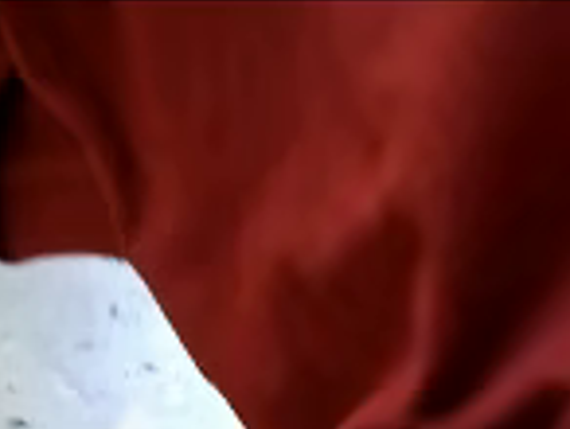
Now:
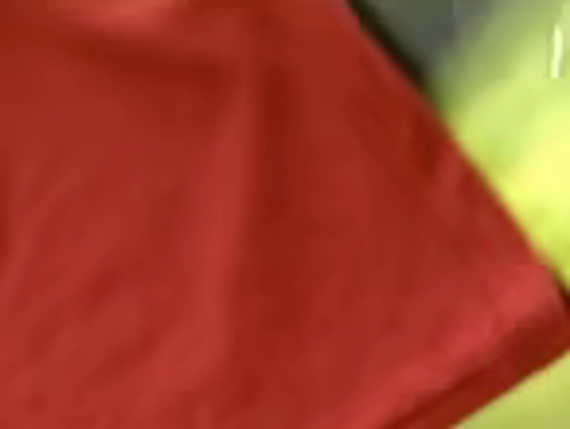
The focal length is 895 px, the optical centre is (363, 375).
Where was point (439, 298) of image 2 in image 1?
out of view
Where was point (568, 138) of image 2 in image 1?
out of view
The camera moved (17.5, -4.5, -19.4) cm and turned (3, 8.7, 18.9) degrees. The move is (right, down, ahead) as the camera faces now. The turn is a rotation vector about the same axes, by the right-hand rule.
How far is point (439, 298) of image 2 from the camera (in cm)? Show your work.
Same point in image 1: out of view, so can't triangulate
Estimated depth ≈ 30.7 cm
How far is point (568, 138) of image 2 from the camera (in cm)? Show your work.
Same point in image 1: out of view, so can't triangulate
Estimated depth ≈ 27.8 cm
